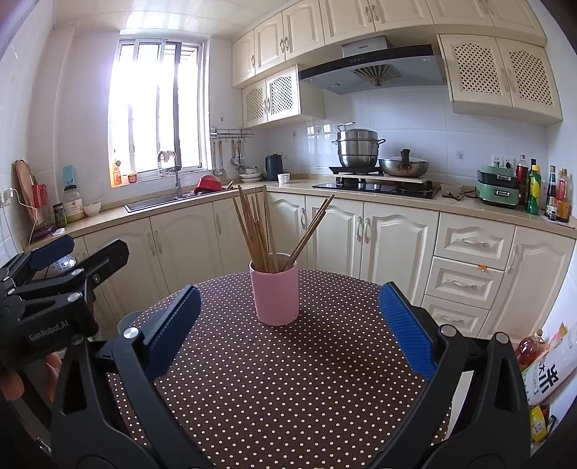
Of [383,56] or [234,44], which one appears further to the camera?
[234,44]

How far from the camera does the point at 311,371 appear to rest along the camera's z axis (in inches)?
9.56

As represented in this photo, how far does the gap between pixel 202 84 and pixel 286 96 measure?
2.704 feet

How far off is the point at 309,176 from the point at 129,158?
1.458 m

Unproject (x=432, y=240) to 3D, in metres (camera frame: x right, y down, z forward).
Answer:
(0.619, 0.067, 0.832)

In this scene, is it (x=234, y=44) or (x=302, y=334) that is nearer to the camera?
(x=302, y=334)

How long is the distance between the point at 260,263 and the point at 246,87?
75.70 inches

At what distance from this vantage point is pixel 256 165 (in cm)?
212.3

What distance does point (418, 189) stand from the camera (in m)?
0.976

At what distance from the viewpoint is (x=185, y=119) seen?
1620 millimetres

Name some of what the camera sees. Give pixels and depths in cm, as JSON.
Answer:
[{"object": "pink cup", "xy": [274, 295], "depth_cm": 31.4}, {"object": "brown polka-dot cloth", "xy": [288, 378], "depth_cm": 23.3}]

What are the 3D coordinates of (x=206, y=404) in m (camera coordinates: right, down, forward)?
(-0.101, 0.214, 0.188)

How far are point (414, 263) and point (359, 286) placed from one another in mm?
650

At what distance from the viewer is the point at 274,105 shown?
153.5 centimetres

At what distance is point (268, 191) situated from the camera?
152.3 centimetres

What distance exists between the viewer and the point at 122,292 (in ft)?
3.020

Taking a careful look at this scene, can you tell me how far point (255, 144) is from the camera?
6.727ft

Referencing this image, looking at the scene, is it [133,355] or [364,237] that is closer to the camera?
[133,355]
